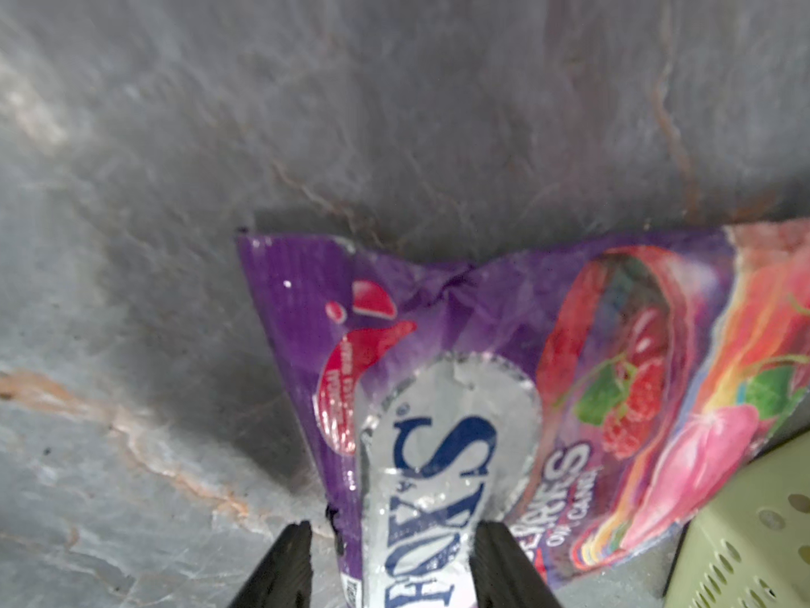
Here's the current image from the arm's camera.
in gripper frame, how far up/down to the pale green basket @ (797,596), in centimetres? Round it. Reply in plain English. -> The up/down offset of the pale green basket @ (797,596) from the tool axis, in gripper coordinates, is 6 cm down.
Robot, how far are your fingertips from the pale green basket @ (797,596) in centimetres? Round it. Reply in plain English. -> Right now, the pale green basket @ (797,596) is 17 cm from the gripper tips.
